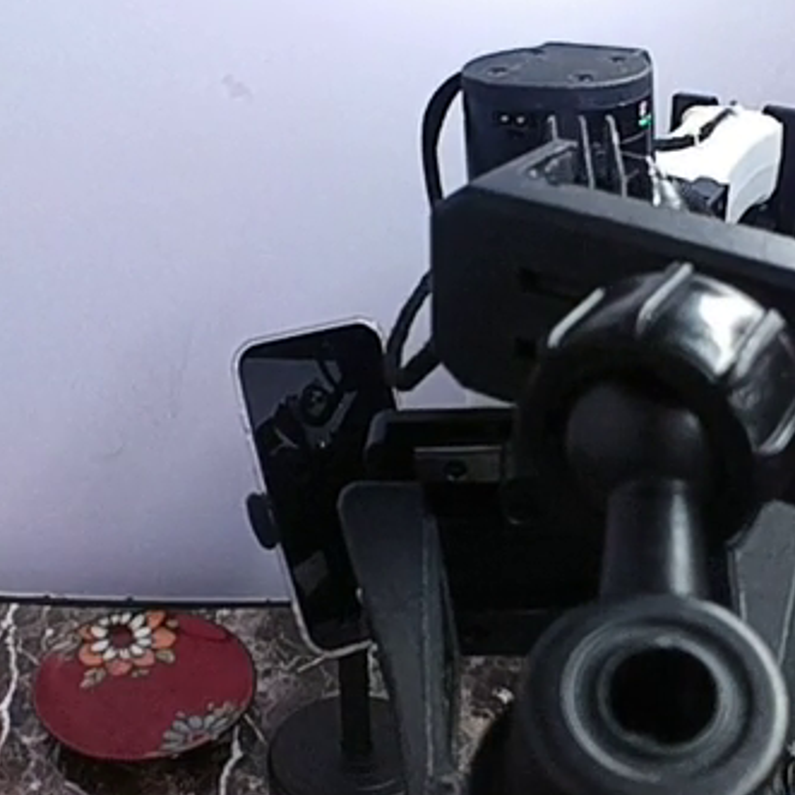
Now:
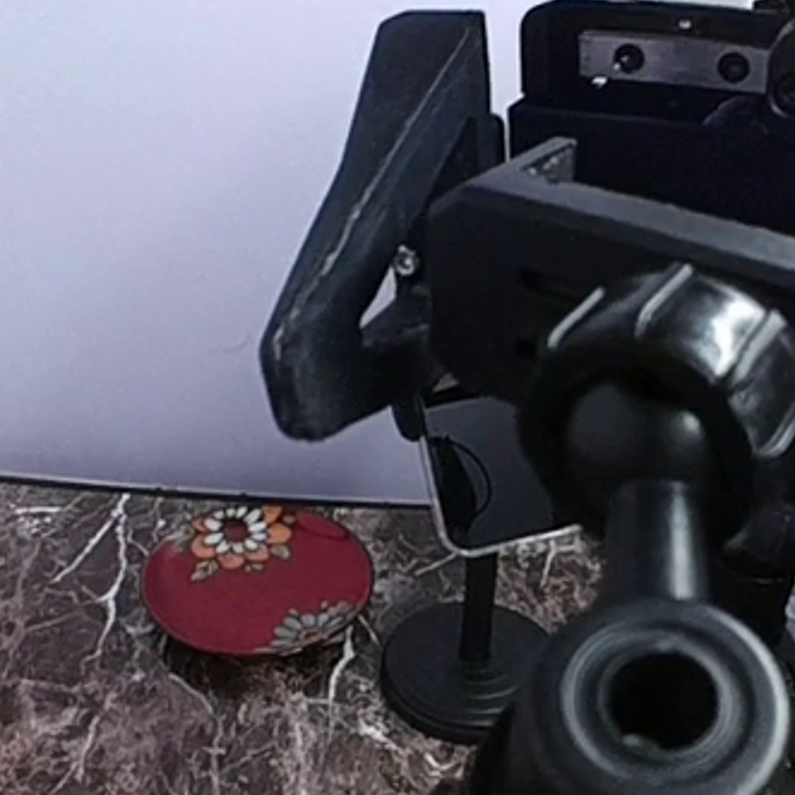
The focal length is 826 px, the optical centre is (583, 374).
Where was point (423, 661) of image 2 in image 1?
[308, 757]
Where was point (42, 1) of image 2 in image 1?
out of view
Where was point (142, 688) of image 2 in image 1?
out of view
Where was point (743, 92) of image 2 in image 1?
moved
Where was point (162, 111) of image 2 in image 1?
[28, 223]
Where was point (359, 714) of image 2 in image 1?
out of view
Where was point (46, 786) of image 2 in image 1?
out of view
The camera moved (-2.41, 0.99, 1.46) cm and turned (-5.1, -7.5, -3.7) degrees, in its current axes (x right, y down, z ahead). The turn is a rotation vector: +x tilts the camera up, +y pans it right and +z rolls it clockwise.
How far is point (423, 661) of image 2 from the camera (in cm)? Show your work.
Match in image 1: (308, 757)
Lens distortion: too large to triangulate
Estimated depth ≈ 46.4 cm
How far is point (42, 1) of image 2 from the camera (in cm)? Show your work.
Match in image 1: out of view, so can't triangulate
Estimated depth ≈ 48.5 cm
